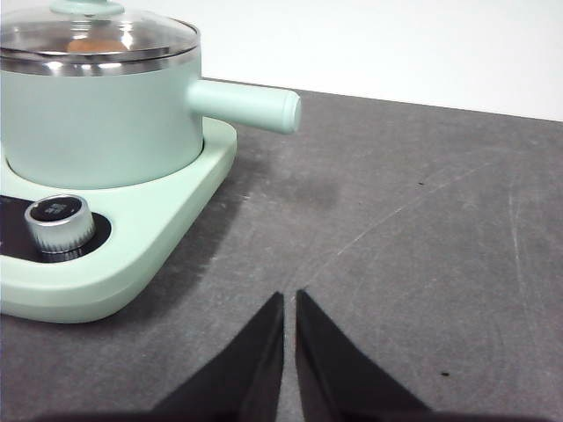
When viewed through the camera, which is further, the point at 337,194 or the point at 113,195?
the point at 337,194

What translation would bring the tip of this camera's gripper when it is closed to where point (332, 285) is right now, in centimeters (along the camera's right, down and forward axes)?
(3.3, 2.8, 17.7)

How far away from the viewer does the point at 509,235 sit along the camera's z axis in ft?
1.23

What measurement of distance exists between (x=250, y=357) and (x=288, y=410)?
156 mm

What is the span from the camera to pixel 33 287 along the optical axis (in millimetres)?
206

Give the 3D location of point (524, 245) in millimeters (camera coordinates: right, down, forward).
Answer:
(214, 33, 362)

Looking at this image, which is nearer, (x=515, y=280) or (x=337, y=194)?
(x=515, y=280)

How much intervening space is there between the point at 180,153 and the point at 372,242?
0.587ft

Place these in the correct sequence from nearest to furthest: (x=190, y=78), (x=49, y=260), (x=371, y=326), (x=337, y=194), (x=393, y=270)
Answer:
(x=49, y=260)
(x=371, y=326)
(x=190, y=78)
(x=393, y=270)
(x=337, y=194)

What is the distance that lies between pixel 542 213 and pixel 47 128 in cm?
45.0

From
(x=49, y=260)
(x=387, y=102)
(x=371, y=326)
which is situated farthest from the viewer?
(x=387, y=102)

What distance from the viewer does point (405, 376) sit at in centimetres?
24.0

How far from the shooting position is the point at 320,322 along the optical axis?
99 millimetres

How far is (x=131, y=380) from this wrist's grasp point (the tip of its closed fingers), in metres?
0.15

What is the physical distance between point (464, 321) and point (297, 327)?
21.6cm

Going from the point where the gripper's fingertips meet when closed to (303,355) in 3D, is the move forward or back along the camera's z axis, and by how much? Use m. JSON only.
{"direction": "back", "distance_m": 0.022}

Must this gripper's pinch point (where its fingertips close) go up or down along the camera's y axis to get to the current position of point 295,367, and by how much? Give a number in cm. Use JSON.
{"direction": "down", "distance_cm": 6.6}

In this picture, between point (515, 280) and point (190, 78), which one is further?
point (515, 280)

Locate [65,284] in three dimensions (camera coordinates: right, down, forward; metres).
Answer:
(-0.116, 0.039, 0.208)

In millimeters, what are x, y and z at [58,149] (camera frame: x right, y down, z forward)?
(-154, -40, 267)

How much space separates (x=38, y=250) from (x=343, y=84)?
0.58 m

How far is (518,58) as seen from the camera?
0.62m

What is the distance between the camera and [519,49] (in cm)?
61.9

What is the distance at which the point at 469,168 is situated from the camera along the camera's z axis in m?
0.49

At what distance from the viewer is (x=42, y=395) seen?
0.699ft

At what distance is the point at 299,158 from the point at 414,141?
178 mm

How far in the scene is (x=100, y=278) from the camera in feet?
0.70
